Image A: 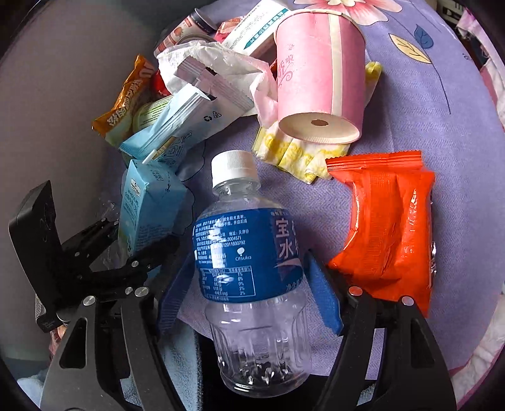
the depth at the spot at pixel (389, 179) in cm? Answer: About 8.3 centimeters.
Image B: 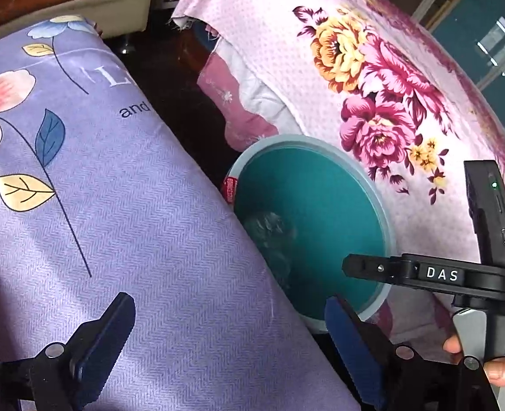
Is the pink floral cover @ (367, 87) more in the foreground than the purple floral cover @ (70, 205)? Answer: No.
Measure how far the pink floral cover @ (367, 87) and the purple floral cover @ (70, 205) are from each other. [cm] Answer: About 40.0 centimeters.
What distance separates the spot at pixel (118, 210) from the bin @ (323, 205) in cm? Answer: About 33.0 centimeters.
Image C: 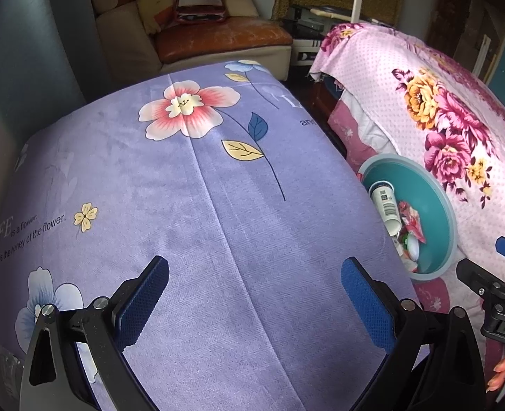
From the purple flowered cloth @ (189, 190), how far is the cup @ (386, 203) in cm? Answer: About 33.4 centimeters.
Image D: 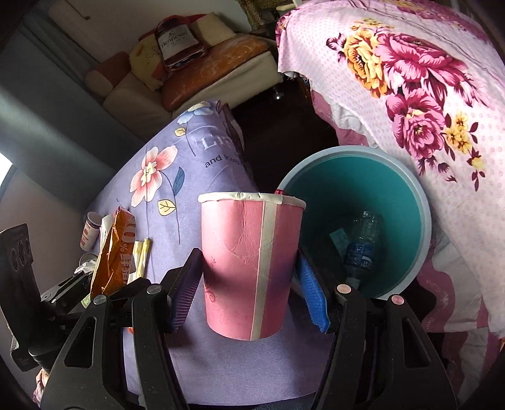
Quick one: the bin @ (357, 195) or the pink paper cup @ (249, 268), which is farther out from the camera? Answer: The bin.
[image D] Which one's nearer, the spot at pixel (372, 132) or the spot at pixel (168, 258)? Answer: The spot at pixel (168, 258).
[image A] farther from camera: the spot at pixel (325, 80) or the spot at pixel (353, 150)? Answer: The spot at pixel (353, 150).
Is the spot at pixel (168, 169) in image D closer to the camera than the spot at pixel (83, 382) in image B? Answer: No.
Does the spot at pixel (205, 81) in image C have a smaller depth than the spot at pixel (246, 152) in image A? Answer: No.
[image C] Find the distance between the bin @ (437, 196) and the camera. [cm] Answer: About 30.8 centimeters.
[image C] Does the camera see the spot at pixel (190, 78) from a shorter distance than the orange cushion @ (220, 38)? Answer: Yes.
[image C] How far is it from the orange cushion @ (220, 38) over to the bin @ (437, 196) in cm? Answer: About 97.9 centimeters.
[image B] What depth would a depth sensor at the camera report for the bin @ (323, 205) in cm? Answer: About 42.0 centimeters.
